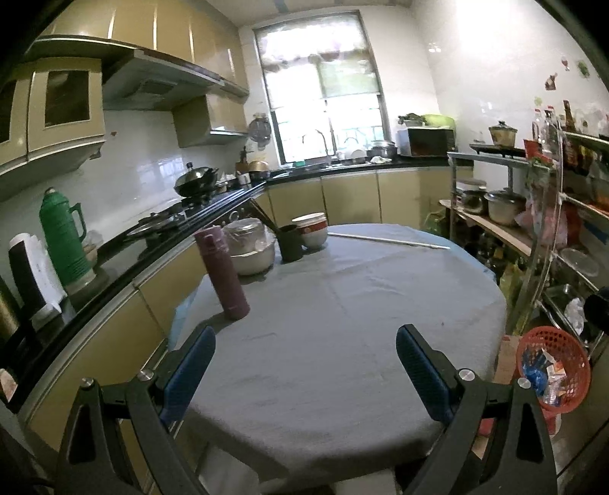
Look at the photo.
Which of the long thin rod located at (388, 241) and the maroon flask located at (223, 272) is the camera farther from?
the long thin rod
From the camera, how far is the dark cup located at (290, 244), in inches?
29.4 inches
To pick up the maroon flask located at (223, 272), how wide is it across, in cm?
6.1 centimetres
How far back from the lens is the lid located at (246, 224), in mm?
692 millimetres
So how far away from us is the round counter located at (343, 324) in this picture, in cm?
45.8 centimetres
